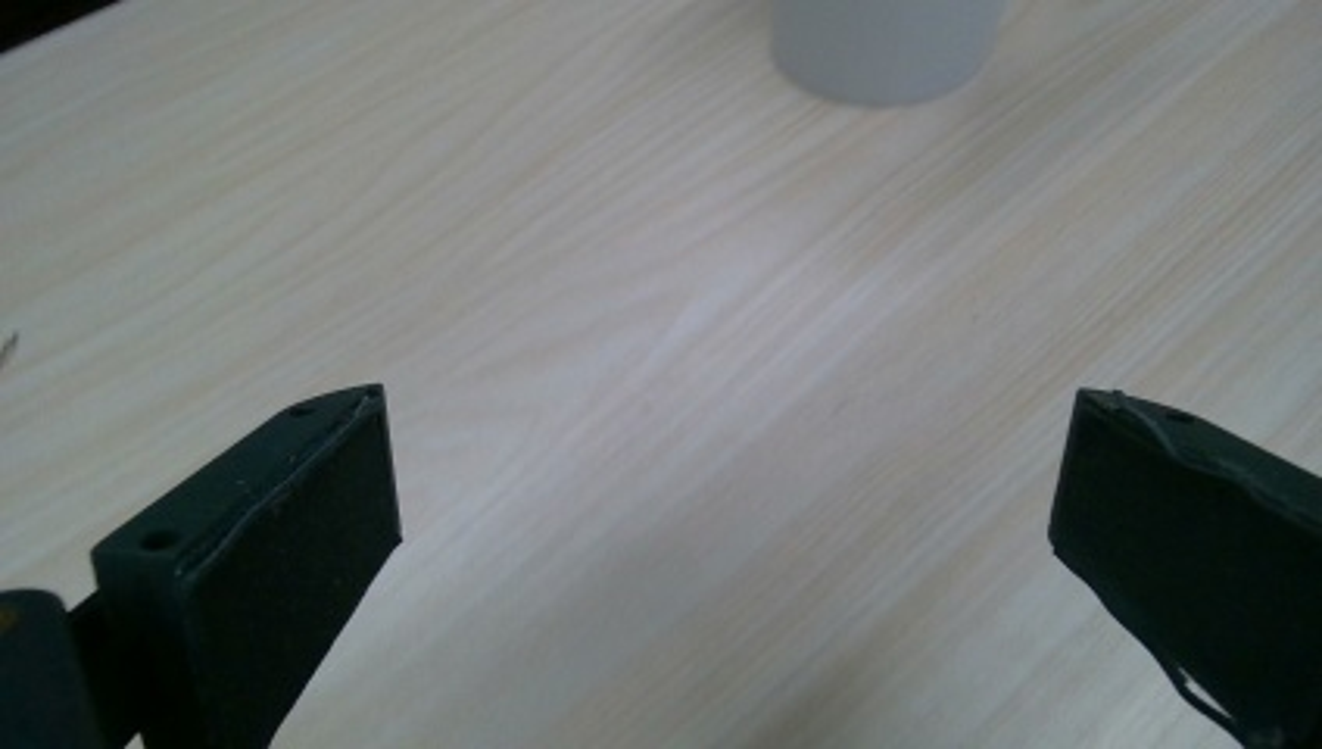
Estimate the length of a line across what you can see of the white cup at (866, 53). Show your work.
Real span ≈ 7.6 cm
Endpoints: (774, 53), (989, 53)
Apparent span = 989 - 774 = 215 px
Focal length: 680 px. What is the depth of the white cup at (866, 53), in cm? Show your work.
Depth = focal length · real span / apparent span = 680 · 7.6 / 215 = 24.0 cm
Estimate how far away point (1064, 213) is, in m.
0.210
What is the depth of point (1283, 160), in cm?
21.1
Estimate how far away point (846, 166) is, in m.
0.231
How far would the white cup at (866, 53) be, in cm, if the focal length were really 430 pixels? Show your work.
Depth = focal length · real span / apparent span = 430 · 7.6 / 215 = 15.2 cm
